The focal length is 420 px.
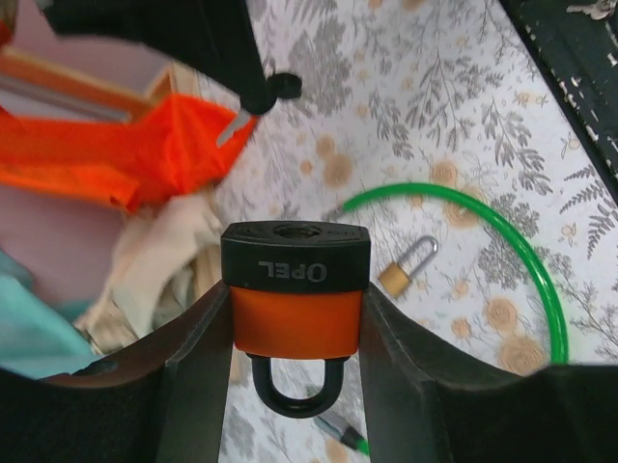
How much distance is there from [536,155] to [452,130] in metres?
0.087

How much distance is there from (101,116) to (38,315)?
16.65 inches

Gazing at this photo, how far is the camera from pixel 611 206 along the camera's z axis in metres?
0.325

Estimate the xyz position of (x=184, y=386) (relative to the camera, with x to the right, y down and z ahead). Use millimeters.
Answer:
(-24, 30, 80)

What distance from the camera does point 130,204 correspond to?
20.65 inches

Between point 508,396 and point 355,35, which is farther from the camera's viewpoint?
point 355,35

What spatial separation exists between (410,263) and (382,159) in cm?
12.6

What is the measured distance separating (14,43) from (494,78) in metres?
0.772

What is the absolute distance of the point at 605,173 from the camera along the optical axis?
33.1 centimetres

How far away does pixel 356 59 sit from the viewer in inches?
20.63

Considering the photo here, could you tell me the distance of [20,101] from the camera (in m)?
0.760

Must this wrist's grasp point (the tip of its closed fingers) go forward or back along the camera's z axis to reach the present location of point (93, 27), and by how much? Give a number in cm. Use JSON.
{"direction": "forward", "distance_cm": 6.5}

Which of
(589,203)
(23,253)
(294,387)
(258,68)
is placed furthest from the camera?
(23,253)

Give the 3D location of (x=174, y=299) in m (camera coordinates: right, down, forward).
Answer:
(-0.201, 0.102, 0.617)

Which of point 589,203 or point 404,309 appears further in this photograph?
point 404,309

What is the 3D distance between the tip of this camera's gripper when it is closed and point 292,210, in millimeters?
424

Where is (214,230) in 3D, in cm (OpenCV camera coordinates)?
(-13.7, -0.2, 60.5)

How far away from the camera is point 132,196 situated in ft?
1.768

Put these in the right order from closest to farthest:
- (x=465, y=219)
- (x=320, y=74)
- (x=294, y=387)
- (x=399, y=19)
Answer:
(x=465, y=219)
(x=399, y=19)
(x=294, y=387)
(x=320, y=74)

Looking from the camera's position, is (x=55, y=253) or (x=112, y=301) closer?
(x=112, y=301)

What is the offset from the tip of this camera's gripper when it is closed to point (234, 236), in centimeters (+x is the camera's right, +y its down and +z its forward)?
(-1.9, -1.9, -2.3)

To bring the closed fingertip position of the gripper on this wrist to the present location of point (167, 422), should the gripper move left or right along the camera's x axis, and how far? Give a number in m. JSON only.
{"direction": "left", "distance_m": 0.020}

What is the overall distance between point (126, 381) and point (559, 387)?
0.183 feet

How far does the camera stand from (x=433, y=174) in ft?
1.423

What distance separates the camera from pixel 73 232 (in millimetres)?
747

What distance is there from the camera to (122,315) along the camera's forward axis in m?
0.636

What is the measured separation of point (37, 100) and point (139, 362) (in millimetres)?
887
